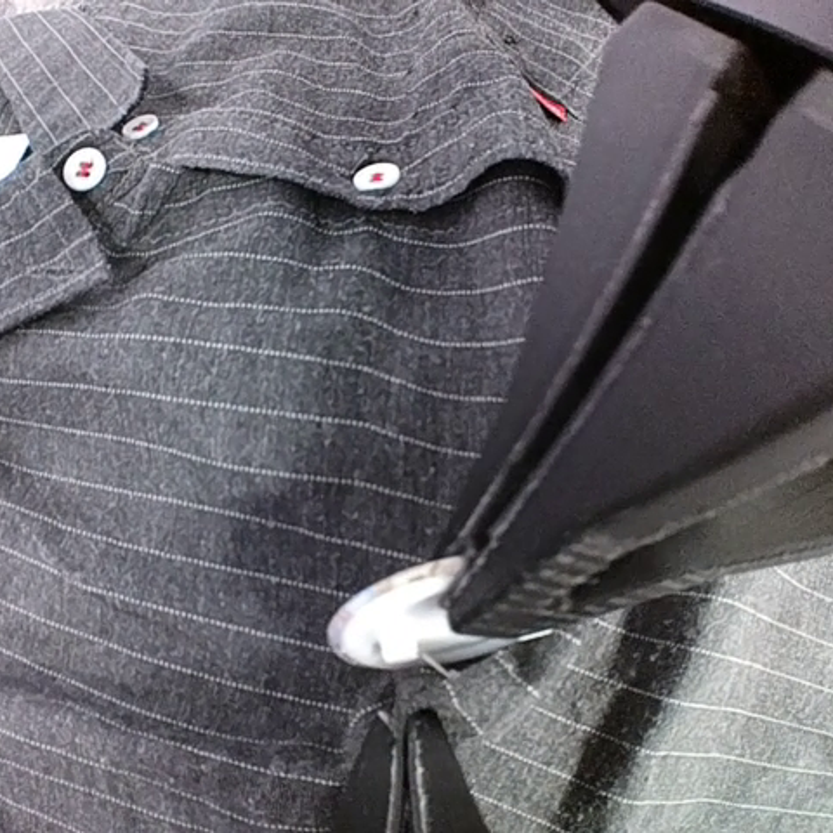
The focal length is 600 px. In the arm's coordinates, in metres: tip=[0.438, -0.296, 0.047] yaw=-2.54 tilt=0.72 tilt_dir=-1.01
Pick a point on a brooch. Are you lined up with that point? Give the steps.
Brooch: pixel (382, 629)
Where the gripper would land if it went straight down: (403, 715)
Offset right in the image ≈ -0.004 m
Offset up in the image ≈ 0.020 m
Image right, in the arm's axes = (cos(yaw), sin(yaw)) = (cos(-2.54), sin(-2.54)) = (-0.824, -0.566)
Image up, in the arm's axes = (-sin(yaw), cos(yaw)) = (0.566, -0.824)
Move = offset right × image right + offset up × image up = -0.004 × (-0.824, -0.566) + 0.020 × (0.566, -0.824) = (0.015, -0.014) m
Target = tip + move = (0.438, -0.296) + (0.015, -0.014) = (0.453, -0.310) m
Distance to move = √(0.015² + (-0.014)²) = 0.021 m
Lined up (within 0.02 m)? 0.021 ≥ 0.02, so no
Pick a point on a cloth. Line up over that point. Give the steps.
Cloth: pixel (165, 434)
Where the gripper would land if it went straight down: (403, 715)
Offset right in the image ≈ -0.051 m
Offset up in the image ≈ 0.058 m
Image right, in the arm's axes = (cos(yaw), sin(yaw)) = (cos(-2.54), sin(-2.54)) = (-0.824, -0.566)
Image up, in the arm's axes = (-sin(yaw), cos(yaw)) = (0.566, -0.824)
Move = offset right × image right + offset up × image up = -0.051 × (-0.824, -0.566) + 0.058 × (0.566, -0.824) = (0.075, -0.019) m
Target = tip + move = (0.438, -0.296) + (0.075, -0.019) = (0.513, -0.315) m
Distance to move = √(0.075² + (-0.019)²) = 0.077 m
Lined up before moving (within 0.02 m)? 0.077 ≥ 0.02, so no
